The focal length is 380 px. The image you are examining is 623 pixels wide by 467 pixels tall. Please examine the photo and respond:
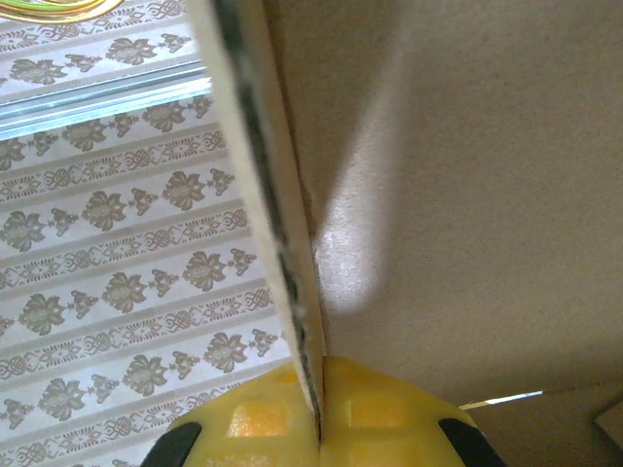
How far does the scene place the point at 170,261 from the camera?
0.639 metres

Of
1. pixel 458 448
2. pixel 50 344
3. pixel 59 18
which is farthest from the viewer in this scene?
pixel 50 344

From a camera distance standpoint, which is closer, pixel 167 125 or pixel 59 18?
pixel 59 18

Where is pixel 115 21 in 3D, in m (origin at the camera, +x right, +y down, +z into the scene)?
(-0.261, -0.277, 0.492)

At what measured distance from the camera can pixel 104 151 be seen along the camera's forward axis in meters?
0.640

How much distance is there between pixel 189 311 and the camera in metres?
0.636

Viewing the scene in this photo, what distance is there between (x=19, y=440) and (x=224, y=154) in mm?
566

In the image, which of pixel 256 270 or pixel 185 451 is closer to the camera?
pixel 185 451

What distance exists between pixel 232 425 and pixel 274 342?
1.964 feet

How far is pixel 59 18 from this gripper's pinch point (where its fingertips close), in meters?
0.223

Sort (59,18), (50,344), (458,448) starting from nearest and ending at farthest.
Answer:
(458,448), (59,18), (50,344)

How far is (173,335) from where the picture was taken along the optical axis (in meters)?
0.632

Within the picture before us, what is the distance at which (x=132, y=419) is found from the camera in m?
0.618

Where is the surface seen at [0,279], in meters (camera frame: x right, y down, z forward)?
(-0.513, 0.076, 0.614)

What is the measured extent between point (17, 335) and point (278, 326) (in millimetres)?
425

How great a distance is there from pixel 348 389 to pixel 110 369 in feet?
2.209

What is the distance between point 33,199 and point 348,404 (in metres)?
0.736

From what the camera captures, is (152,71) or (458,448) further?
(152,71)

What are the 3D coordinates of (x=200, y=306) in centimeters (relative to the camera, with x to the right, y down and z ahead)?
(-19.2, 12.4, 63.8)

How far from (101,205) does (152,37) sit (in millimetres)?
283

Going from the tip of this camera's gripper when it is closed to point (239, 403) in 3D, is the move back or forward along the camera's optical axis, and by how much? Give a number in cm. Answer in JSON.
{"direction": "back", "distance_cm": 2.4}

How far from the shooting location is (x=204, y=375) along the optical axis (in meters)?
0.632

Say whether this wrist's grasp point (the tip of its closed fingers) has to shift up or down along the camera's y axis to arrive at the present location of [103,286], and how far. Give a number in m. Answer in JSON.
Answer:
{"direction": "down", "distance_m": 0.053}

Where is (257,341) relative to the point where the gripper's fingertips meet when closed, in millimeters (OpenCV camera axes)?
(-97, 146, 548)

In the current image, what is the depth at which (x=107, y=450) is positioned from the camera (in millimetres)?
612

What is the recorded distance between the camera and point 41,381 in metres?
0.610

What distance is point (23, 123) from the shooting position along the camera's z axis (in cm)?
61.3
